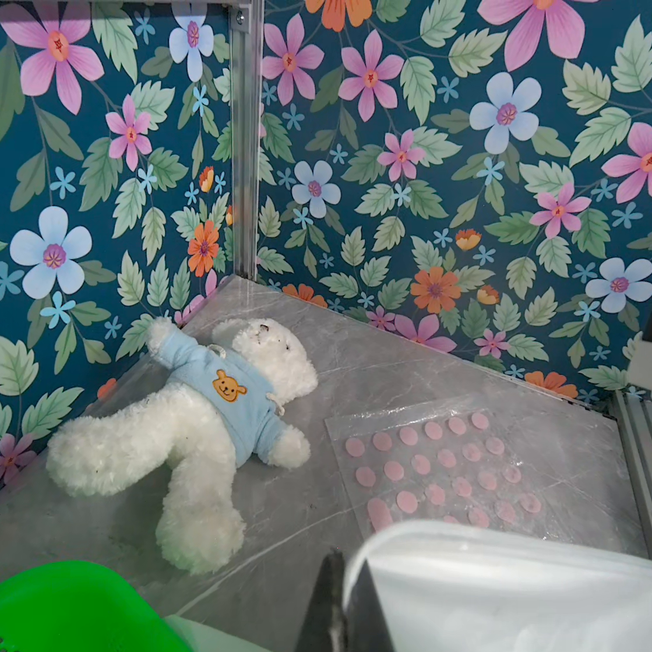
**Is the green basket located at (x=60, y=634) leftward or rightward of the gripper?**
Left

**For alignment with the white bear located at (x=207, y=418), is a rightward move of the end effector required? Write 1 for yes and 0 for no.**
0

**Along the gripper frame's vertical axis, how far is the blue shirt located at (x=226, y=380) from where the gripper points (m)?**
Down by 0.14 m

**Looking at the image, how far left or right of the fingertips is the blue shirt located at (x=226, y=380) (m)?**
Left by 0.14 m

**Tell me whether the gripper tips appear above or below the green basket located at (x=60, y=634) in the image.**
Above

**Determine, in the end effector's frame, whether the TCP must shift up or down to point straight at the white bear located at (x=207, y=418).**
Down

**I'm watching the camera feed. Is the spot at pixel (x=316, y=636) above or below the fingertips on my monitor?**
Below

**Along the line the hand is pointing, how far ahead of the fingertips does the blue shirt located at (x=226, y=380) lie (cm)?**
32 cm

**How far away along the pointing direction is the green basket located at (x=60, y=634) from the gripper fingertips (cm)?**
11 cm

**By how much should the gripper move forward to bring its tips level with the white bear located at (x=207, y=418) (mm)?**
280 mm

